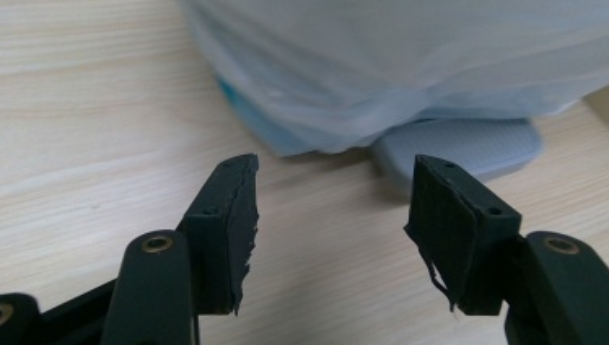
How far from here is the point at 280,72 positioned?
12.2 centimetres

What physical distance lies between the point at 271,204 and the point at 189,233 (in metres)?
0.085

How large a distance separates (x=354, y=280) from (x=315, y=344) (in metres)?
0.029

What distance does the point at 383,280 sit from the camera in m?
0.146

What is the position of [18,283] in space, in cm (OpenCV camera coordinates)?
(-10.1, 3.9, 12.5)

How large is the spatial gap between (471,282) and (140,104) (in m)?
0.162

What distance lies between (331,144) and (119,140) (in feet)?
0.322

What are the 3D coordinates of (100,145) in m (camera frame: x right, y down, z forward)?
(-0.092, -0.012, 0.158)

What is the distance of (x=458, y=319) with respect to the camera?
14.2 centimetres

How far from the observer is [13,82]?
0.554ft

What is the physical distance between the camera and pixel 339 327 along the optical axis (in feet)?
0.441

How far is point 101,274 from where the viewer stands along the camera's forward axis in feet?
0.433

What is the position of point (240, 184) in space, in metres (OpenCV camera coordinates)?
(-0.016, 0.003, 0.088)

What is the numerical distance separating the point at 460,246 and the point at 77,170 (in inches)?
5.98

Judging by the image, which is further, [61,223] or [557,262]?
[61,223]

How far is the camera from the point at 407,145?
149 mm

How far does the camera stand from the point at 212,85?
0.609 ft

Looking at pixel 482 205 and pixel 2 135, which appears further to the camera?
pixel 2 135

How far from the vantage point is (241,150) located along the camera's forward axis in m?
0.169

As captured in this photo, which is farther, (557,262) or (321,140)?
(321,140)

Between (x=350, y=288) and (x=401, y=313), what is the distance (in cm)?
2.2
